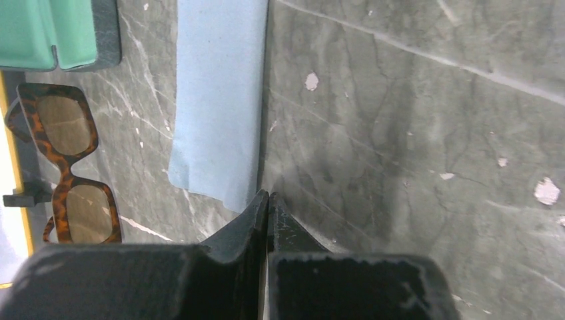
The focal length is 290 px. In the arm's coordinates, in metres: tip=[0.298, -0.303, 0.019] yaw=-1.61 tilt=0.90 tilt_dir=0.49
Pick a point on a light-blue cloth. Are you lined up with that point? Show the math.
Light-blue cloth: at (222, 25)
Going straight down, the gripper lands at: (275, 193)
Offset right in the image ≈ -0.030 m
Offset up in the image ≈ 0.088 m
Image right, in the arm's axes = (cos(yaw), sin(yaw)) = (cos(-1.61), sin(-1.61)) = (-0.039, -0.999)
Image up, in the arm's axes = (-sin(yaw), cos(yaw)) = (0.999, -0.039)
Move = offset right · image right + offset up · image up = -0.030 · (-0.039, -0.999) + 0.088 · (0.999, -0.039) = (0.089, 0.027) m
Goal = tip + move = (0.298, -0.303) + (0.089, 0.027) = (0.387, -0.276) m
Length of the move = √(0.089² + 0.027²) = 0.093 m
Lined up (within 0.02 m)? 0.093 ≥ 0.02, so no
